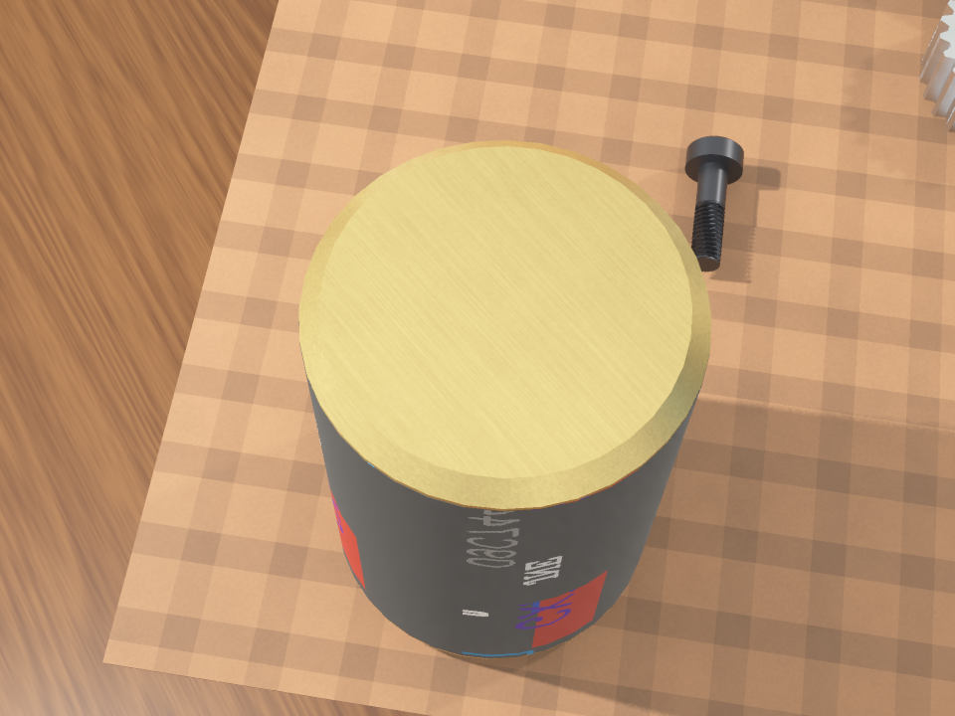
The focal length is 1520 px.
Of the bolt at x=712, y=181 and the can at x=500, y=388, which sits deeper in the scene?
The bolt is the more distant one.
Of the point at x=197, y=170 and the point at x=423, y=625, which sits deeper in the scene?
The point at x=197, y=170 is the more distant one.
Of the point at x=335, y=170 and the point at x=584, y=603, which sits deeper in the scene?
The point at x=335, y=170 is the more distant one.
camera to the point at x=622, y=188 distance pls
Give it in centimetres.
Roughly 27.9 centimeters from the viewpoint.
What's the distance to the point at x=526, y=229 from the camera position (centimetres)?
It's about 27.5 centimeters away.
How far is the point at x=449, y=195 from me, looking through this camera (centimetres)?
27.8 centimeters.
